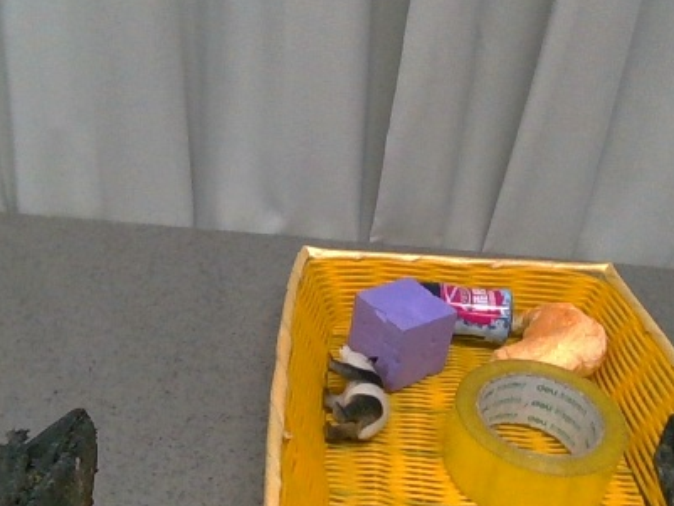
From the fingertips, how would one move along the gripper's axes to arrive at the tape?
From the current fingertip position, the tape is reached by moving 0.125 meters right, 0.226 meters down and 0.216 meters forward.
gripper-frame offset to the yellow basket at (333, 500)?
The hand-frame displacement from the fingertips to the yellow basket at (333, 500) is 0.006 meters right, 0.252 meters down and 0.233 meters forward.
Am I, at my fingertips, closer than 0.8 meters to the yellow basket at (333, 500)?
yes
